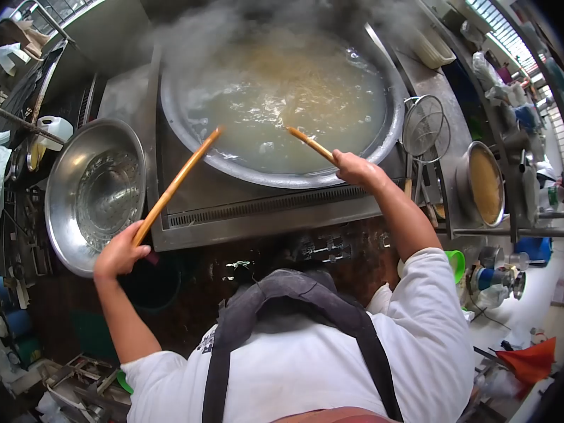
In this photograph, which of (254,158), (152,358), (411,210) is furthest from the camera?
(254,158)

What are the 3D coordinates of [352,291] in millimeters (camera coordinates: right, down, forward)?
(558, 616, 1555)

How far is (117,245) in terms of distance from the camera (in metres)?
0.322

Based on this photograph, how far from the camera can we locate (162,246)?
674 mm

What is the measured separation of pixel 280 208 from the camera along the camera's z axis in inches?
29.06

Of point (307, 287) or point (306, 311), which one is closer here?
point (306, 311)

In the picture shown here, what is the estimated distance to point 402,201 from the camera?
0.393 metres

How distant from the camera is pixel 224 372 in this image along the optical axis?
0.191m

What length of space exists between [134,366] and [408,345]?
425 millimetres

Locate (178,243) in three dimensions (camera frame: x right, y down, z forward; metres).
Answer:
(-0.350, 0.110, 0.675)

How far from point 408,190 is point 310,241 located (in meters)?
0.881

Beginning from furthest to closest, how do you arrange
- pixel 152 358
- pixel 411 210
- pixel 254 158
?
pixel 254 158 → pixel 411 210 → pixel 152 358

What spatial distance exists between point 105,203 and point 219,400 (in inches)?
37.26

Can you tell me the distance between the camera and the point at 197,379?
18.1 centimetres

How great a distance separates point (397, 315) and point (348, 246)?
1.316m

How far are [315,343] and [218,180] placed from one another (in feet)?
2.355

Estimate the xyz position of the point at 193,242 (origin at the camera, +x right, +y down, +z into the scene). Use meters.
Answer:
(-0.298, 0.105, 0.690)

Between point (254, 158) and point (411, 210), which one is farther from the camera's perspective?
point (254, 158)

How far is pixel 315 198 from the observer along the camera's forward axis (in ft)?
2.450

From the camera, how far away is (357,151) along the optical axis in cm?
69.2

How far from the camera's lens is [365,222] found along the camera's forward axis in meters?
1.567

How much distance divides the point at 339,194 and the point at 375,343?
0.591m
